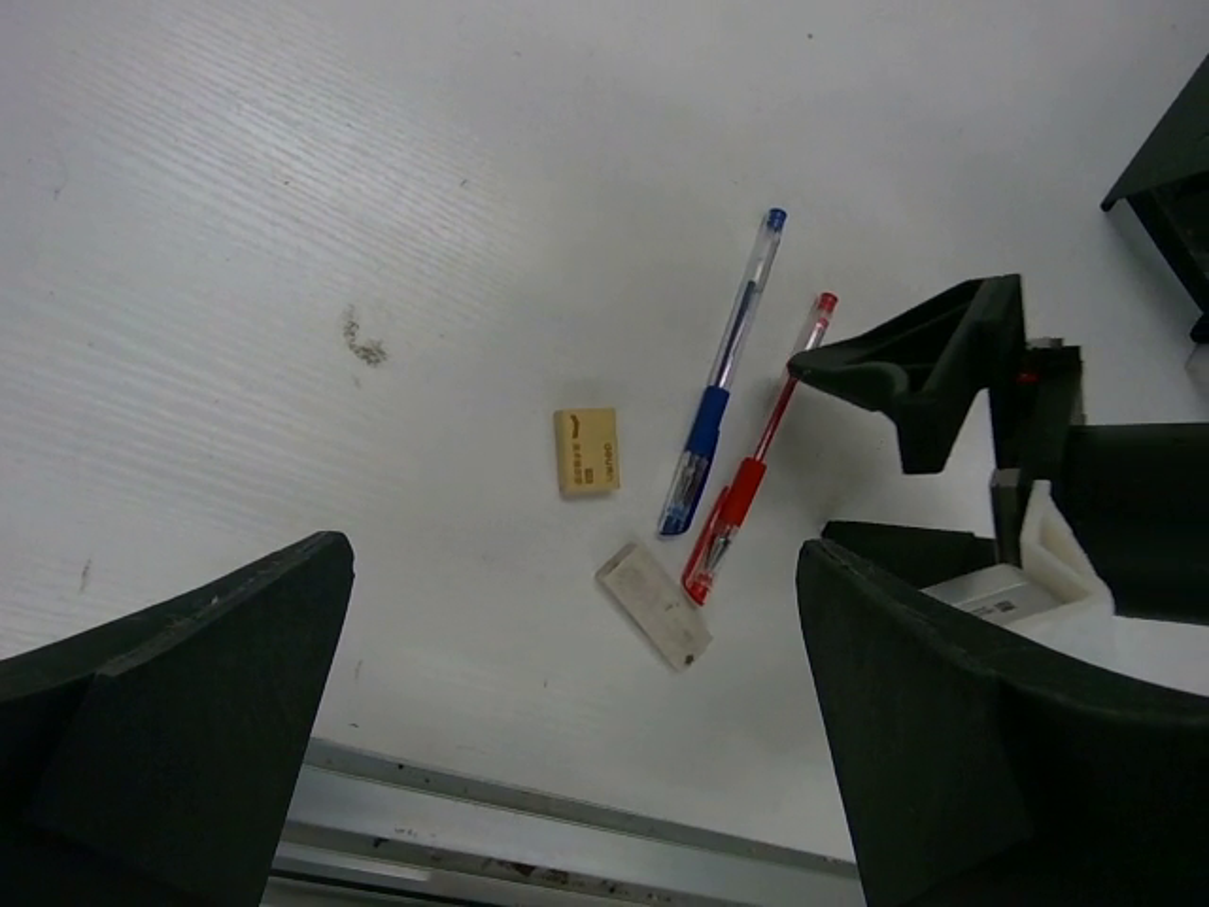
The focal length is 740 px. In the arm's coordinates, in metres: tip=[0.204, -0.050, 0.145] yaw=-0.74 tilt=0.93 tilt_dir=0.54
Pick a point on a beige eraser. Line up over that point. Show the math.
Beige eraser: at (586, 433)
Where the gripper would land: (454, 507)
Gap right in the picture: about 0.048 m
Gap up in the picture: about 0.028 m
Picture right, in the arm's axes = (cos(yaw), sin(yaw)) = (cos(-0.74), sin(-0.74)) = (0.738, -0.674)
Picture up, in the arm's axes = (-sin(yaw), cos(yaw)) = (0.674, 0.738)
Move = gap right * picture right + gap up * picture up = 0.048 * (0.738, -0.674) + 0.028 * (0.674, 0.738) = (0.054, -0.012) m
Goal = tip + move = (0.204, -0.050) + (0.054, -0.012) = (0.258, -0.062) m
Distance to move = sqrt(0.054^2 + (-0.012)^2) = 0.055 m
Already lined up (within 0.02 m)? 0.055 >= 0.02, so no
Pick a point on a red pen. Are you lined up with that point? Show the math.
Red pen: at (732, 505)
Where the gripper would land: (454, 507)
Gap right in the picture: about 0.115 m
Gap up in the picture: about -0.001 m
Picture right, in the arm's axes = (cos(yaw), sin(yaw)) = (cos(-0.74), sin(-0.74)) = (0.738, -0.674)
Picture up, in the arm's axes = (-sin(yaw), cos(yaw)) = (0.674, 0.738)
Move = gap right * picture right + gap up * picture up = 0.115 * (0.738, -0.674) + (-0.001) * (0.674, 0.738) = (0.084, -0.078) m
Goal = tip + move = (0.204, -0.050) + (0.084, -0.078) = (0.288, -0.128) m
Distance to move = sqrt(0.084^2 + (-0.078)^2) = 0.115 m
Lined up (within 0.02 m)? 0.115 >= 0.02, so no
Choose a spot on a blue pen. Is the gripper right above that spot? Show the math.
Blue pen: at (703, 435)
Where the gripper would land: (454, 507)
Gap right in the picture: about 0.100 m
Gap up in the picture: about 0.028 m
Picture right, in the arm's axes = (cos(yaw), sin(yaw)) = (cos(-0.74), sin(-0.74)) = (0.738, -0.674)
Picture up, in the arm's axes = (-sin(yaw), cos(yaw)) = (0.674, 0.738)
Move = gap right * picture right + gap up * picture up = 0.100 * (0.738, -0.674) + 0.028 * (0.674, 0.738) = (0.093, -0.047) m
Goal = tip + move = (0.204, -0.050) + (0.093, -0.047) = (0.297, -0.097) m
Distance to move = sqrt(0.093^2 + (-0.047)^2) = 0.104 m
Lined up (within 0.02 m)? 0.104 >= 0.02, so no
